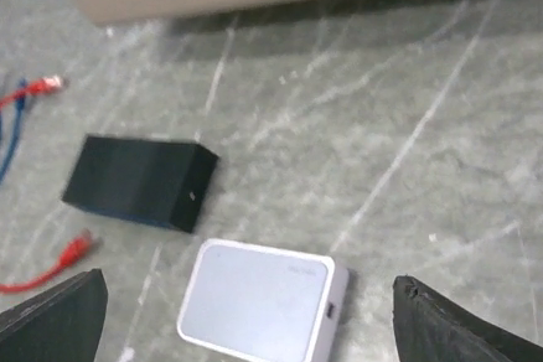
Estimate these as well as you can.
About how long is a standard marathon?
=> About 42 kilometres, or 26 miles
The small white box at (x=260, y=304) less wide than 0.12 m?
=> Yes.
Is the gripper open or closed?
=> Open
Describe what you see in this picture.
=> A black box and a white device with rounded corners sit on a grey surface with pale, marble-like veins. Red and blue cables come in from the left edge, and part of a tan object shows at the top. Two dark gripper fingers reach in from the bottom corners.
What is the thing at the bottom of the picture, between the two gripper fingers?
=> It is a flat white device with rounded corners and a small port on its side.
